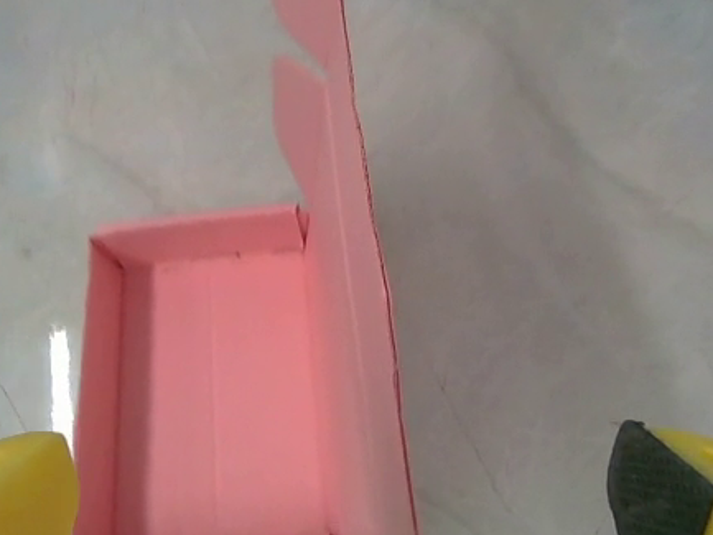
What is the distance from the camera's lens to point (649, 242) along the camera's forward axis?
1.127 feet

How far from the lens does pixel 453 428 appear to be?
31.2 cm

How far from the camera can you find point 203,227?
0.316 metres

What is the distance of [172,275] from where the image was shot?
1.118ft

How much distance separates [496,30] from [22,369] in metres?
0.335

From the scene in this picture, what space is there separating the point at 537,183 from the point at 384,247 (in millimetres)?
93

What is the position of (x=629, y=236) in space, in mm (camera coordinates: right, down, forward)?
(145, -17, 345)

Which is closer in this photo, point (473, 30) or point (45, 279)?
point (45, 279)

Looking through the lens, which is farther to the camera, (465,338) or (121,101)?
(121,101)

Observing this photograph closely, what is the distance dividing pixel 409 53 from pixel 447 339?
18.1 cm

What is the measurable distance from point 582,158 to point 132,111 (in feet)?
0.872

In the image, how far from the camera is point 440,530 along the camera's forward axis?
0.296m

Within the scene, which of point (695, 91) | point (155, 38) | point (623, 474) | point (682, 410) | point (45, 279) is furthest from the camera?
point (155, 38)

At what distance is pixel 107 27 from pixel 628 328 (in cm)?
36.2

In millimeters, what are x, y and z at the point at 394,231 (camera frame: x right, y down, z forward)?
(20, -20, 350)

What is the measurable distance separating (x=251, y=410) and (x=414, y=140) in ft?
0.571

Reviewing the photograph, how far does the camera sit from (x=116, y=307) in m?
0.326

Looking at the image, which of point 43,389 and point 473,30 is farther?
point 473,30

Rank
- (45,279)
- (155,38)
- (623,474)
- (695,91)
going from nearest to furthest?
(623,474)
(45,279)
(695,91)
(155,38)

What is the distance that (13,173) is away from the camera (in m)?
0.370

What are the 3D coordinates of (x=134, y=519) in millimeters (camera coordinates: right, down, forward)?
(-102, 115, 299)

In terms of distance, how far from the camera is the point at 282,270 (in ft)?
1.120

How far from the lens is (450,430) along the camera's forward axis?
312mm
